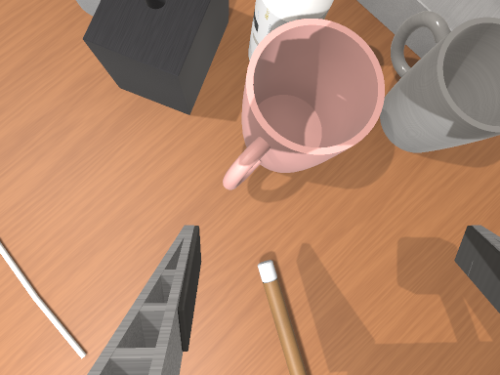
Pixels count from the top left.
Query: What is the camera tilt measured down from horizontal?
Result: 82 degrees
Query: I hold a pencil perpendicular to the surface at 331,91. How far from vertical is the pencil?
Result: 87 degrees
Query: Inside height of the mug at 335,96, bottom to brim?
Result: 9.5 cm
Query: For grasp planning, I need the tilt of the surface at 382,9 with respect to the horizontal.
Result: 90 degrees
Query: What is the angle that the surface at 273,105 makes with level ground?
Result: 0 degrees
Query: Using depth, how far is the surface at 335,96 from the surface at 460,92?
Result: 11.4 cm
